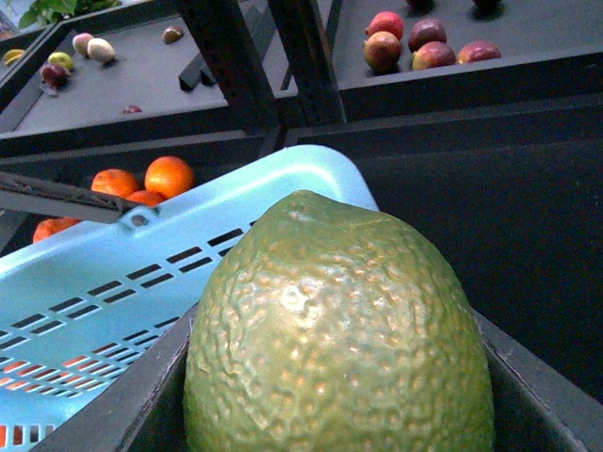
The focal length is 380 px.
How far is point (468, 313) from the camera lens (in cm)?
7.3

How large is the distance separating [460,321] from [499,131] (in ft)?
2.04

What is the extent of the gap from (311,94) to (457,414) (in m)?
0.66

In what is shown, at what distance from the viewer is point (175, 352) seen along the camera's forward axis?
7.2 centimetres

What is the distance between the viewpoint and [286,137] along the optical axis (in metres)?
0.71

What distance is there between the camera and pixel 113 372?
1.066 feet

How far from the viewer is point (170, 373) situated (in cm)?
6.8

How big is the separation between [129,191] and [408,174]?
54.4 cm

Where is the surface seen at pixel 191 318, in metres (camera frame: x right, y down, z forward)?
(-0.024, 0.019, 0.081)

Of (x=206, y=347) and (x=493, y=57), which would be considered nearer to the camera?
(x=206, y=347)

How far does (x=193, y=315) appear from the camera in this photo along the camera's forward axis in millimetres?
81

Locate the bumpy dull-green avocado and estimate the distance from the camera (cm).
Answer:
(339,330), 6.1 cm

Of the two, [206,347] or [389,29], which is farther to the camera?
[389,29]

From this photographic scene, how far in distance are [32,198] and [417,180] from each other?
0.56 m

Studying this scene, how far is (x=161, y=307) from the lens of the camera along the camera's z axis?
0.861ft

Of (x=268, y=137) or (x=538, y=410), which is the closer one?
(x=538, y=410)

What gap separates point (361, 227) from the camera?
73mm

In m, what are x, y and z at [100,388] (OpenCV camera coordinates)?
(-0.190, 0.149, 0.351)
